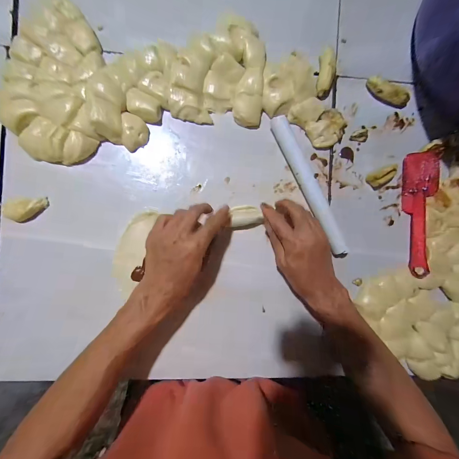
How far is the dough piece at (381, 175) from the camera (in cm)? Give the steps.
Opposite edges: (365, 182), (397, 166)
Physical size ≈ 5.8 cm
Size in pixels = sqrt((397 - 365)^2 + (182 - 166)^2) = 36 px
Focal length ≈ 230 px
Distance from the camera = focal length * physical size / size in pixels = 230 * 5.8 / 36 = 37.1 cm
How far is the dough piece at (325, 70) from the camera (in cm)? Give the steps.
Opposite edges: (329, 47), (323, 99)
Physical size ≈ 8.2 cm
Size in pixels = sqrt((329 - 323)^2 + (99 - 47)^2) = 52 px
Distance from the camera = focal length * physical size / size in pixels = 230 * 8.2 / 52 = 36.3 cm
